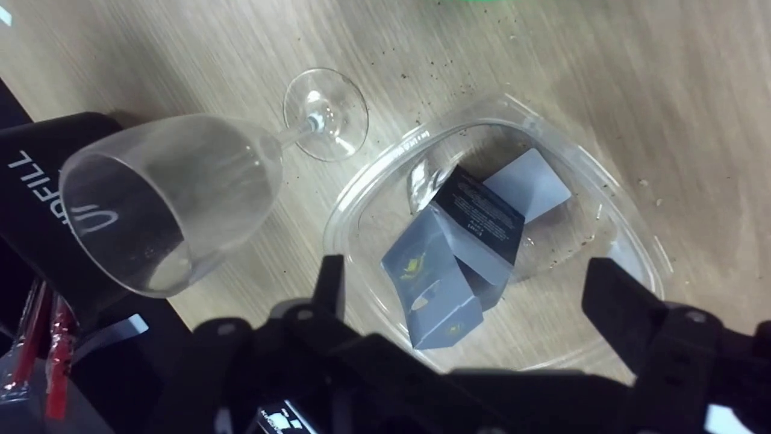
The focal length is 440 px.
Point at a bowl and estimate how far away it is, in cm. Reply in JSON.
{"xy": [536, 333], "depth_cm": 40.1}
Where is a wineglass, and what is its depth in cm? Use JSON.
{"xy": [170, 185], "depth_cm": 19.3}
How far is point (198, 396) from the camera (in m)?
0.085
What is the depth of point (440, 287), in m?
0.251
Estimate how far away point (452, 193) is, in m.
0.305
